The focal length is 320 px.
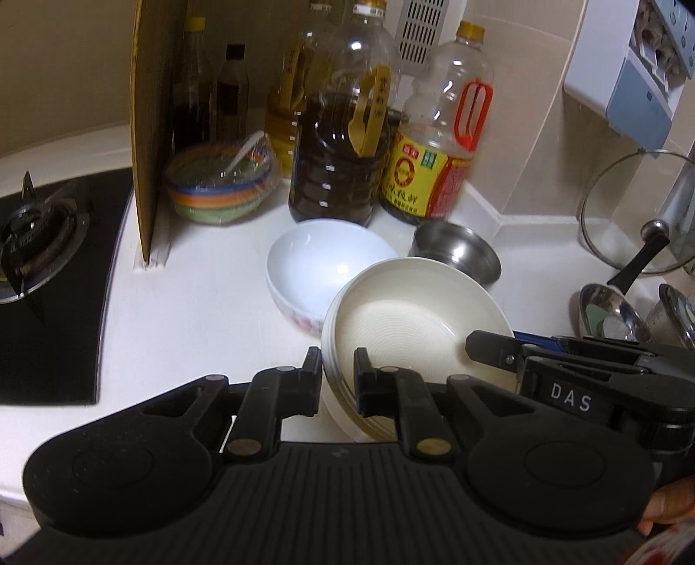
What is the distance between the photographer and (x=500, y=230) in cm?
41.8

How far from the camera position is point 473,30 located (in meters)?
0.283

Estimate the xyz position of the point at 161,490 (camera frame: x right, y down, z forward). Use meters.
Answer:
(-0.032, 0.039, 0.042)

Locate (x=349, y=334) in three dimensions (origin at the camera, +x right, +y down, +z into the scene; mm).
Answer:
(6, 36, 189)

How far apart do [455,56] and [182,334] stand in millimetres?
425

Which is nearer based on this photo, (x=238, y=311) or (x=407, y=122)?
(x=238, y=311)

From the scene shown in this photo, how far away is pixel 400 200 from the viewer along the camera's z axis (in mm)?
434

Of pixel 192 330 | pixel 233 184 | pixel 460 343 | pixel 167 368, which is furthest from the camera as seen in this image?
pixel 233 184

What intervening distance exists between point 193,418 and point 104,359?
9.80 inches

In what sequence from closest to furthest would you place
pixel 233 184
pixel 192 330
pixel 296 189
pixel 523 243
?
pixel 192 330, pixel 233 184, pixel 296 189, pixel 523 243

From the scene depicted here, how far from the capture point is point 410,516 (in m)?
0.041

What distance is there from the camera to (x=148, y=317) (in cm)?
27.5

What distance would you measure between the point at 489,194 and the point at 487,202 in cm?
1.3

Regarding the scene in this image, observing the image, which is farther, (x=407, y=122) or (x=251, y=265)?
(x=407, y=122)

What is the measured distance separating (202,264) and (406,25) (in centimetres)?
45.4

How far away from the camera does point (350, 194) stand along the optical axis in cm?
36.4

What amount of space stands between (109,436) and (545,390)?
0.510 feet

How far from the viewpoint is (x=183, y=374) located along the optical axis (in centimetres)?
24.5

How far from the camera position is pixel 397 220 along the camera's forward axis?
0.458 m

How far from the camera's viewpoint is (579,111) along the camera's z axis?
30.8 cm

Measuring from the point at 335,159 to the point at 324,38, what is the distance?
0.137 meters

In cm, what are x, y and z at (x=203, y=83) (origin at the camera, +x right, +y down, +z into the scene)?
(-20.1, -28.1, 38.8)

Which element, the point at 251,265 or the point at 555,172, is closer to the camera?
the point at 251,265
